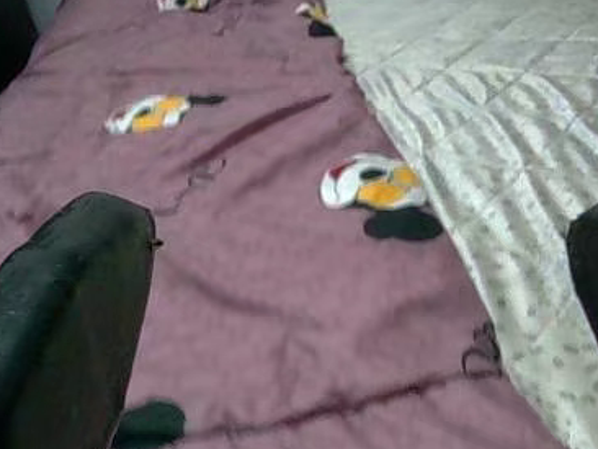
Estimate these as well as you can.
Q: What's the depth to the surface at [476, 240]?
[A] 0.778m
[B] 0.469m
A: B
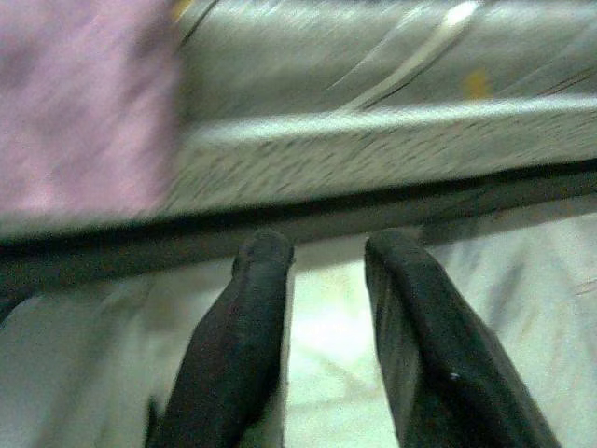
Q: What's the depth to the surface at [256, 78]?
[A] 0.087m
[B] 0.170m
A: B
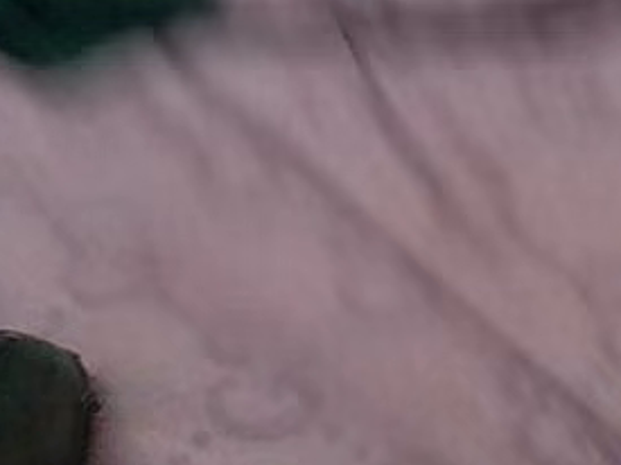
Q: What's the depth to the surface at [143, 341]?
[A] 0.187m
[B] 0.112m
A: B
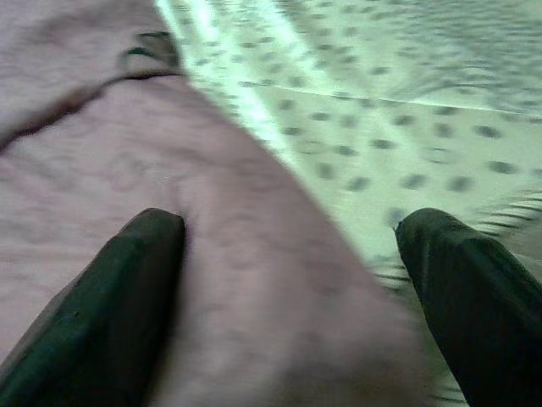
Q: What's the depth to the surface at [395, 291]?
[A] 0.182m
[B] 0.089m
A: B
